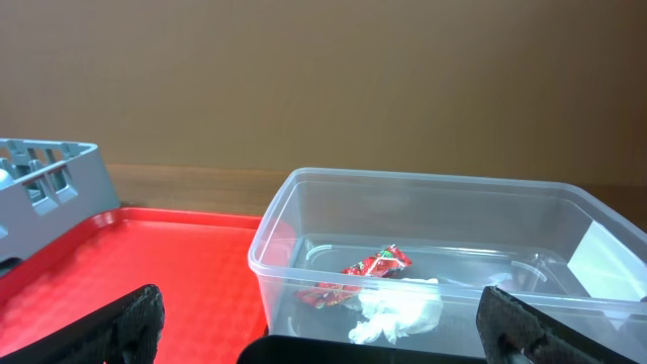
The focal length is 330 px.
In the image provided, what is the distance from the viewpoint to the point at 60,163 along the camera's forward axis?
41.9 centimetres

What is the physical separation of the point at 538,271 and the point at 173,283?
41.4 centimetres

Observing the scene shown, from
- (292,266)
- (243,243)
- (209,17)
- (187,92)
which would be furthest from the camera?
(187,92)

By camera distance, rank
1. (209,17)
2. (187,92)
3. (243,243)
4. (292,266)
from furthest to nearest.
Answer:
1. (187,92)
2. (209,17)
3. (243,243)
4. (292,266)

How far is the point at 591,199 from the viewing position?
1.080ft

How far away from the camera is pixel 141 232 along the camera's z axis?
0.45 meters

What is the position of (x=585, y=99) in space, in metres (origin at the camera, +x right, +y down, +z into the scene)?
(0.427, -0.131, 0.523)

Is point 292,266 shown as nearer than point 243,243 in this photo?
Yes

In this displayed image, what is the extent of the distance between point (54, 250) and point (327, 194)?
345 millimetres

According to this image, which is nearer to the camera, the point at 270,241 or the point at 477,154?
the point at 270,241

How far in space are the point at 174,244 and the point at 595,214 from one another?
474 mm

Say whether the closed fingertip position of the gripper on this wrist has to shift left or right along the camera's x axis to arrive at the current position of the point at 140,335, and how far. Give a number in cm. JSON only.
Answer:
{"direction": "left", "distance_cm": 4.6}

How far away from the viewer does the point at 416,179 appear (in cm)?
37.7

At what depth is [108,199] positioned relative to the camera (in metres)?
0.50

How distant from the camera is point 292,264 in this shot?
383 mm

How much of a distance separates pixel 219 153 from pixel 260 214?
0.21 metres

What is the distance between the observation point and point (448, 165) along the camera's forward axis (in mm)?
599

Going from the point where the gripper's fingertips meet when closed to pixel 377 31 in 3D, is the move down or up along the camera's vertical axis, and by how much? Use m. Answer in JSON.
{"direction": "up", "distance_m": 0.272}

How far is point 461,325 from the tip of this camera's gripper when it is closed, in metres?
0.21

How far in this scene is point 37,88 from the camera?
0.63 metres

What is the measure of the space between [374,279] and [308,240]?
0.632ft

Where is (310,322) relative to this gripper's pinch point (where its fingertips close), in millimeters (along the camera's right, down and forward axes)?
(-8, 83, 179)

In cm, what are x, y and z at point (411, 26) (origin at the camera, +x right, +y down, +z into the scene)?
(14.4, -24.2, 51.3)

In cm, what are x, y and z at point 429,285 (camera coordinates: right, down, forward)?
(8.0, 7.7, 24.1)

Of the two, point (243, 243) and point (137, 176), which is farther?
point (137, 176)

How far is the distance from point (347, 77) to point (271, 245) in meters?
0.36

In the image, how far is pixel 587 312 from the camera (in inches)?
8.95
